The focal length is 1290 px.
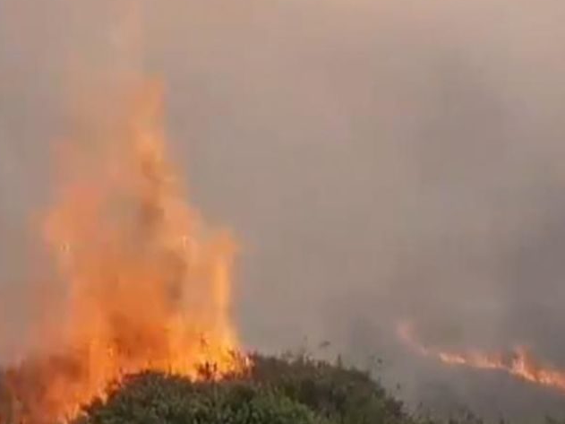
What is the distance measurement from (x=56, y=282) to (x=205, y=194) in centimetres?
1421

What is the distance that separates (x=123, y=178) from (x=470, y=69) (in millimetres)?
25158

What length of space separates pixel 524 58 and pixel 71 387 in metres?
36.0

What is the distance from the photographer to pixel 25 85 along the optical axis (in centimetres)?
3676

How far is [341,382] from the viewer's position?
11898 millimetres

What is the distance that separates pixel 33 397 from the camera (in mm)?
11768

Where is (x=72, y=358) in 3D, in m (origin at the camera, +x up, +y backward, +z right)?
(-1.50, -13.29, -2.16)

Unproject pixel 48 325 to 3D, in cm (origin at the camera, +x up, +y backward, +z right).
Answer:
(-162, -1848, -334)

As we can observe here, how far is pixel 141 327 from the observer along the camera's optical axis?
14.6m

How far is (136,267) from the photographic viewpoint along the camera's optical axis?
16.9m

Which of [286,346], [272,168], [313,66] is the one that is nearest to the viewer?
[286,346]

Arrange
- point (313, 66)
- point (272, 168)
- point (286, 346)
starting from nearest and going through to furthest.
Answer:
point (286, 346)
point (272, 168)
point (313, 66)

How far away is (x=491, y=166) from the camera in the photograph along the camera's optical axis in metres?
37.4

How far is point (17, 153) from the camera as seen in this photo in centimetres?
3172

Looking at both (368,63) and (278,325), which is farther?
(368,63)

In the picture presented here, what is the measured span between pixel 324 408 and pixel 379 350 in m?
15.1

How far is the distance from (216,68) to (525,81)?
10.6m

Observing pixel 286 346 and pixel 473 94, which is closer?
pixel 286 346

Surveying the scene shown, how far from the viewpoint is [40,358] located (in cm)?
1387

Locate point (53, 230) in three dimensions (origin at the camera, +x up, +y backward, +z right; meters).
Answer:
(-0.32, -22.29, -3.96)

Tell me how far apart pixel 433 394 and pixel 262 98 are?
19548 millimetres

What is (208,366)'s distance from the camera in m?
12.0
